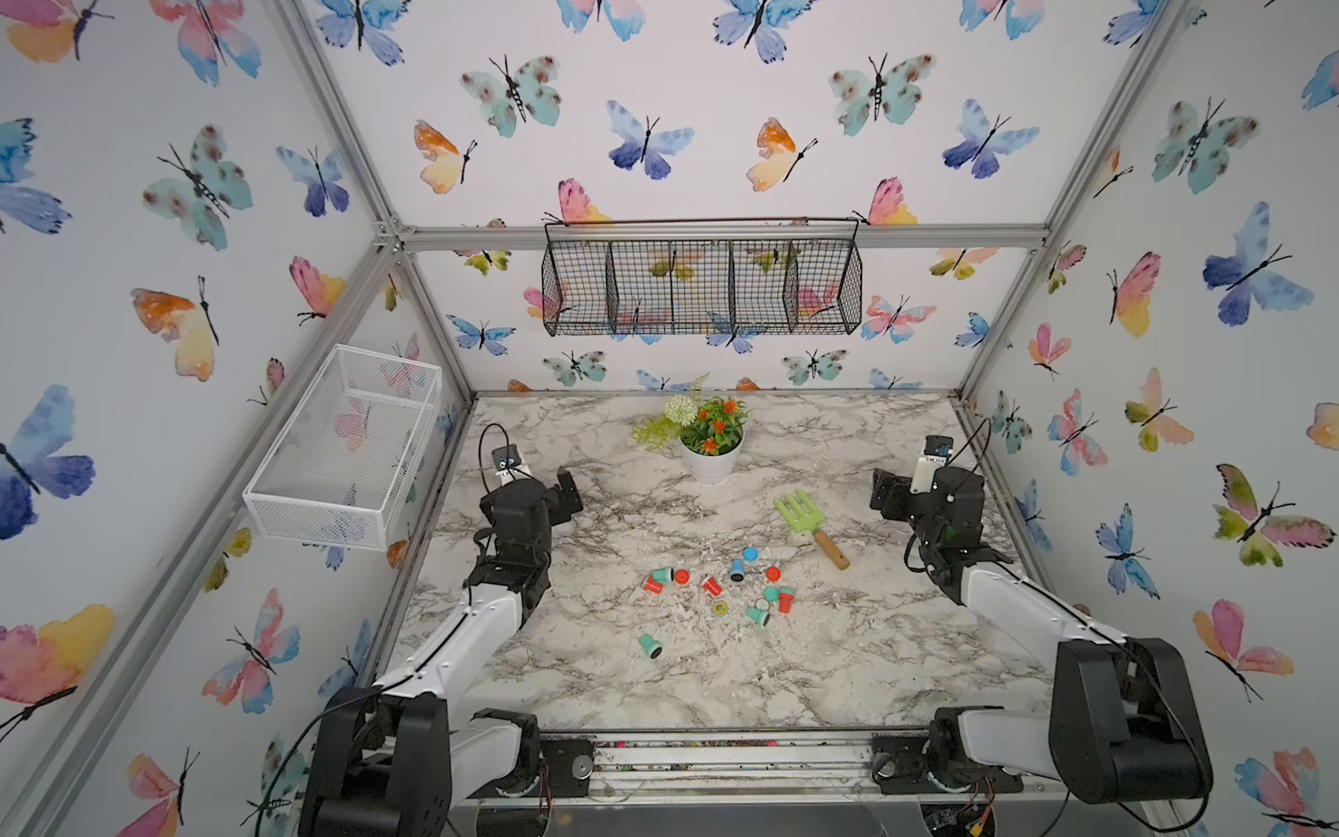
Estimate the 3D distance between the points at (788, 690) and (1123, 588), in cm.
54.5
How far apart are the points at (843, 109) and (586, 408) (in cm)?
76.0
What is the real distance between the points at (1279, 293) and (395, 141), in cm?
120.9
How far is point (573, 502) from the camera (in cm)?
81.3
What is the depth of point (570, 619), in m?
0.897
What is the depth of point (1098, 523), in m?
0.868
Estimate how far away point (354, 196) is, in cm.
86.5
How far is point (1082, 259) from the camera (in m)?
0.911
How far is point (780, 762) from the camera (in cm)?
76.8
